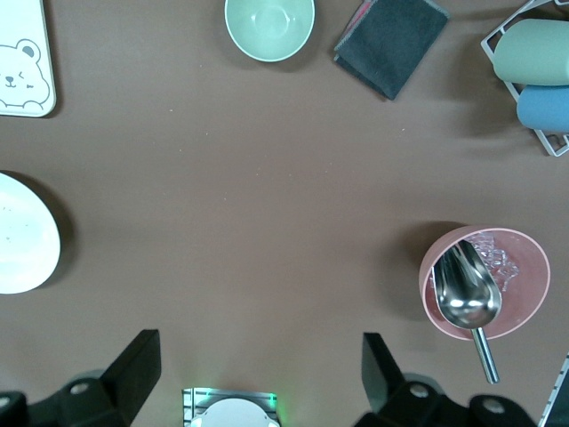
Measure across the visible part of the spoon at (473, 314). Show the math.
Physical size ≈ 8.3 cm
Endpoints: (456, 326), (500, 298)
Size in the image = sqrt((500 - 456)^2 + (326 - 298)^2) = 52 px
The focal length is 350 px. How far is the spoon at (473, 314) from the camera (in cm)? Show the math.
Distance = focal length * physical size / size in the image = 350 * 8.3 / 52 = 55.9 cm
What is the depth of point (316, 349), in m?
0.684
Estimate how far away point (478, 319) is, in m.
0.551
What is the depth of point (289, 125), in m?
0.555
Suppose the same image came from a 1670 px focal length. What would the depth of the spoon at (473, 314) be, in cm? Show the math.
Distance = focal length * physical size / size in the image = 1670 * 8.3 / 52 = 266.6 cm
